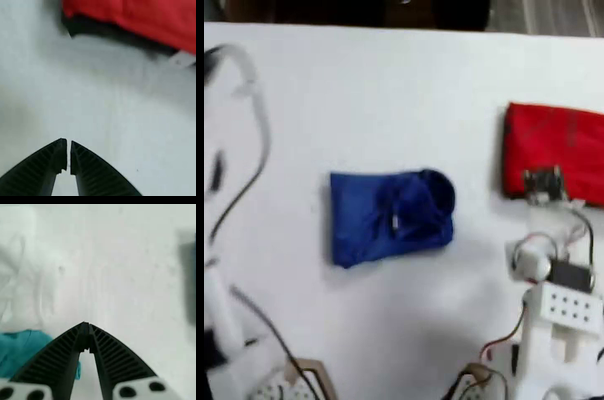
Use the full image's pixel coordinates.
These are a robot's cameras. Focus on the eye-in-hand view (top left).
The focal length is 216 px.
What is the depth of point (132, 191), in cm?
8.8
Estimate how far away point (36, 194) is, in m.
0.087
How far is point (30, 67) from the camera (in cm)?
16.4
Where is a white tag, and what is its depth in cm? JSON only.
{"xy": [182, 59], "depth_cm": 15.5}
